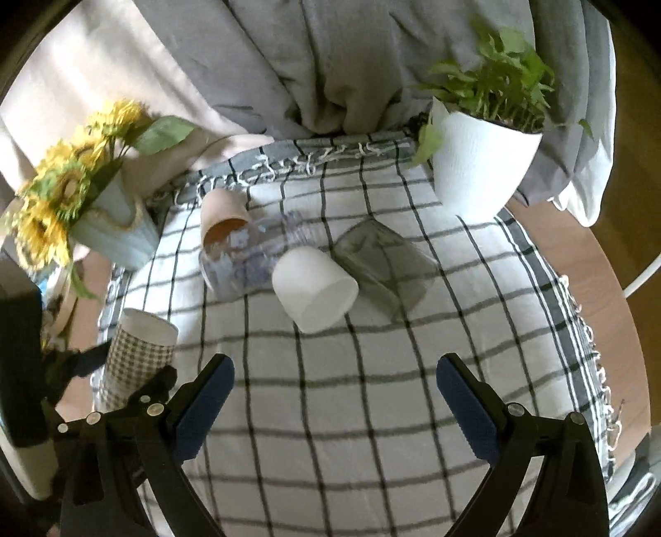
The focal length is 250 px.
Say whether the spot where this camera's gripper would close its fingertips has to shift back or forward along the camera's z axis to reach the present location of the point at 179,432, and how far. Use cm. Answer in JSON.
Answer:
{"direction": "back", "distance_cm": 7.0}

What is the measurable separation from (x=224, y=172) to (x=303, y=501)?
0.487 m

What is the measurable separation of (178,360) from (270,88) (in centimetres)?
39.0

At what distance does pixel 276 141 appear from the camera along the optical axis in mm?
400

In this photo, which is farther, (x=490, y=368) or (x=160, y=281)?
(x=160, y=281)

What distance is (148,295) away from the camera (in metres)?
0.317

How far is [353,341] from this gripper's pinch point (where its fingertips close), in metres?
0.125

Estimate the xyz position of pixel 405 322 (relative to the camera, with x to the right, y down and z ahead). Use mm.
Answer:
(74, 40, 253)

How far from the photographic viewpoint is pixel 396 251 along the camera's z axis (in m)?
0.294

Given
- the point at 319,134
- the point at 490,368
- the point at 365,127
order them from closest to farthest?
1. the point at 490,368
2. the point at 365,127
3. the point at 319,134

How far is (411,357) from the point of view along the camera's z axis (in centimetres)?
23.4

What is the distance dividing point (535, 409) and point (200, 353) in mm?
378

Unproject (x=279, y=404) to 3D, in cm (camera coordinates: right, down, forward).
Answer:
(-5.3, 11.8, 22.6)

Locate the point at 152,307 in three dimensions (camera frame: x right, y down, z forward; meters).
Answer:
(-0.267, 0.034, 0.305)

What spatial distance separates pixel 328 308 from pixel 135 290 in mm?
334

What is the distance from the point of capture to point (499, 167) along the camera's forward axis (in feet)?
0.704

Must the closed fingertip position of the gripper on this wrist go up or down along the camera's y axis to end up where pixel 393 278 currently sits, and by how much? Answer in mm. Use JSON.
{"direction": "up", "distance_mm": 43}

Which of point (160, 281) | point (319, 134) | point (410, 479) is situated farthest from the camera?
point (319, 134)

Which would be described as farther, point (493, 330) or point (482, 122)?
point (493, 330)

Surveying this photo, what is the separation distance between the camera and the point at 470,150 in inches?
8.50

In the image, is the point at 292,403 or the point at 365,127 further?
the point at 365,127

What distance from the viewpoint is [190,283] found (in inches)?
12.41

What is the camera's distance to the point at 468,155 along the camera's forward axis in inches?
8.82

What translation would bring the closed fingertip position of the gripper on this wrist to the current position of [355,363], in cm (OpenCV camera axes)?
(1.9, 4.1, 11.0)

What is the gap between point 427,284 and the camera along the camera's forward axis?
271 mm

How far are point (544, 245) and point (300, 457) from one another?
412 mm

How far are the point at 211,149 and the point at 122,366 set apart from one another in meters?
0.409
